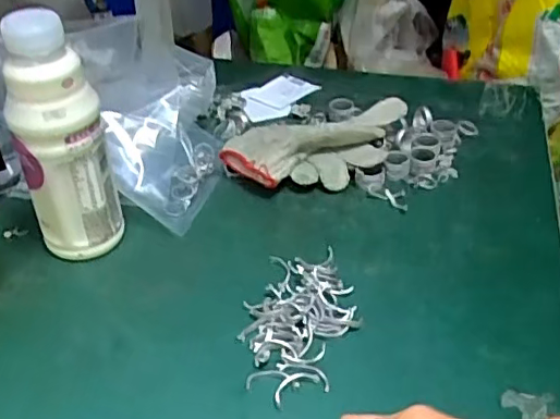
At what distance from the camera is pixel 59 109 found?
0.450 m

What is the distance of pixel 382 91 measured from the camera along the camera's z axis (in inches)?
30.69

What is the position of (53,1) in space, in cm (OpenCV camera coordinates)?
(-80.4, -74.0, 229.5)

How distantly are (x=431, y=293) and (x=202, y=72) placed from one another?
1.144 ft

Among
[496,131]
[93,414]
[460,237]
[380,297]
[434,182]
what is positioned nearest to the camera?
[93,414]

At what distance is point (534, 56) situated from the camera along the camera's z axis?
4.716ft

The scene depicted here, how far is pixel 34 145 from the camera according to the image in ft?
1.509

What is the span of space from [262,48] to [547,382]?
56.98 inches

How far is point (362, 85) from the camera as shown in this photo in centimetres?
78.1

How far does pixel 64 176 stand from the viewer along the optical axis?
0.480 metres

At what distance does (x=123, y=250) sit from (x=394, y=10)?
4.016 feet

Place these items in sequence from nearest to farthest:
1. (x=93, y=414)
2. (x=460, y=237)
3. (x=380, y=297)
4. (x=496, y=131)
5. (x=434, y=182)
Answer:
(x=93, y=414) → (x=380, y=297) → (x=460, y=237) → (x=434, y=182) → (x=496, y=131)

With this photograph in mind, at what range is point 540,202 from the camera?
57.6 cm

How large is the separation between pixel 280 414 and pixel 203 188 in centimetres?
26.1

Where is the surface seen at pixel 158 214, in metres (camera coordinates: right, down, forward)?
(-0.108, 0.005, 0.567)

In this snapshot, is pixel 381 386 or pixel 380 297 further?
pixel 380 297

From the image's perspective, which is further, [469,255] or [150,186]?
[150,186]

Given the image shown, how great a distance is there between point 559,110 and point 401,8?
1.541ft

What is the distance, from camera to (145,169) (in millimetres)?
609

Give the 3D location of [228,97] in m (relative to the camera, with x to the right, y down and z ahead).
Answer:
(-0.060, -0.129, 0.742)

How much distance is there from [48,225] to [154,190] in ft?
0.365

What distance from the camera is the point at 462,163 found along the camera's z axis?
644mm
